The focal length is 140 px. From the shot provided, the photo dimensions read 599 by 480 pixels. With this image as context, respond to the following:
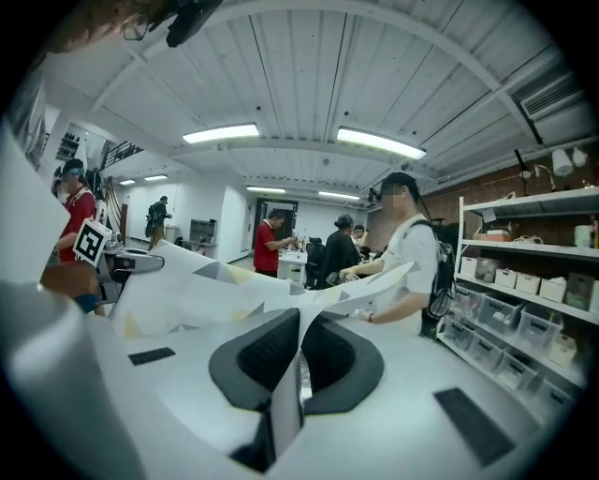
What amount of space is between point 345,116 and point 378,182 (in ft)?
7.85

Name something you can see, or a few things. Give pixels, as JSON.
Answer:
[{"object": "cloth", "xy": [216, 285]}, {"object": "white shirt", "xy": [413, 262]}]

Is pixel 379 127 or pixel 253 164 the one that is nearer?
pixel 379 127

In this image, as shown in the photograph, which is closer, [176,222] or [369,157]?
[369,157]

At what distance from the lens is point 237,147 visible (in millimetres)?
2192

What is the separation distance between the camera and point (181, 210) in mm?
3386

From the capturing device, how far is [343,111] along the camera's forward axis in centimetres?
142.7

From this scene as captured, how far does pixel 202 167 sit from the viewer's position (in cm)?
332.4

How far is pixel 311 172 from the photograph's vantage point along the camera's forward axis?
351.3 centimetres

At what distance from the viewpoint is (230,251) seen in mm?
4115

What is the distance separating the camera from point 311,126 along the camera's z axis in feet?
5.93

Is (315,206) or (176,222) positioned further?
(315,206)

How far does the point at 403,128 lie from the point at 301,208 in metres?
3.88

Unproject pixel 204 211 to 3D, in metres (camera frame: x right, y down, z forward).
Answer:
(-2.626, -0.709, 3.428)

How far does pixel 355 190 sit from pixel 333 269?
11.389 ft

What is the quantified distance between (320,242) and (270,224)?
1.71m

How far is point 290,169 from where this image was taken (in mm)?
3413

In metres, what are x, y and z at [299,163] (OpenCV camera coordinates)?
(-0.006, -1.709, 3.071)
